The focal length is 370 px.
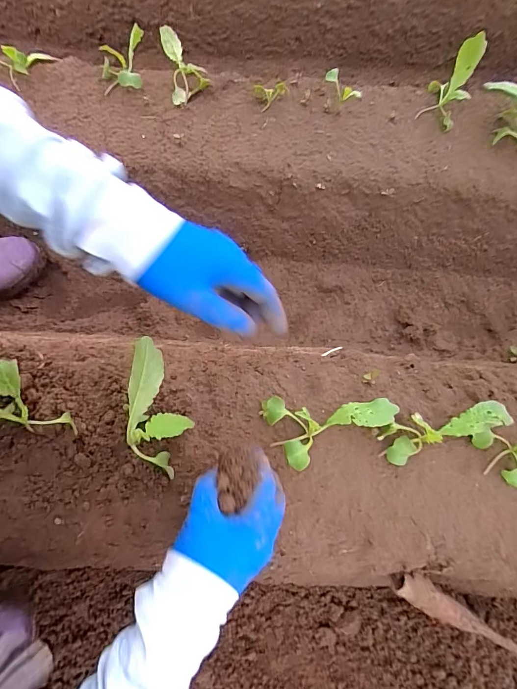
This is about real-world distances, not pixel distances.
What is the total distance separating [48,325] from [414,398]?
558 mm

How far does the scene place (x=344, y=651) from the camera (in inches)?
17.86

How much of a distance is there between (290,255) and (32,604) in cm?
60.7

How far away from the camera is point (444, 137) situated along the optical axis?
22.20 inches

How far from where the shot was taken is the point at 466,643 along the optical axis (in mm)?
423

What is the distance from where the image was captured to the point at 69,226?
0.233 metres

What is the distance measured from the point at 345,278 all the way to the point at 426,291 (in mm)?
145

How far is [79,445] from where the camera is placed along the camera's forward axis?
0.396 meters

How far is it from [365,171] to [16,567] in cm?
71.2

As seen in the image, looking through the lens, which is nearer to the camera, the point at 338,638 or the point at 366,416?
the point at 366,416

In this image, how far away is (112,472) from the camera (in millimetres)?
396

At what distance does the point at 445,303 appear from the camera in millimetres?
639

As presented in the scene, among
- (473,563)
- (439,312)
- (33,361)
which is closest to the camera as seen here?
(473,563)

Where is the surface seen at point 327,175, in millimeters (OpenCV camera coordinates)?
(103, -251, 543)

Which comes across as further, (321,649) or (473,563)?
(321,649)

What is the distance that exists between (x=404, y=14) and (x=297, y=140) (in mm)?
435

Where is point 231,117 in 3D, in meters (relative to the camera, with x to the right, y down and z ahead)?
(-0.042, -0.357, 0.574)

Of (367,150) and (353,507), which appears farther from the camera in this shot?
(367,150)

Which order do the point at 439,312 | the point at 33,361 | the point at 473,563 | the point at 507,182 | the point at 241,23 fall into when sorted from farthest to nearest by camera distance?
the point at 241,23 → the point at 439,312 → the point at 507,182 → the point at 33,361 → the point at 473,563

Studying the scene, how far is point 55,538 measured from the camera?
0.392m

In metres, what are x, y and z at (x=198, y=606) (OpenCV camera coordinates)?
(-0.045, 0.199, 0.277)

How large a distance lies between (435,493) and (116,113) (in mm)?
695

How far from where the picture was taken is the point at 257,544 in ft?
0.941
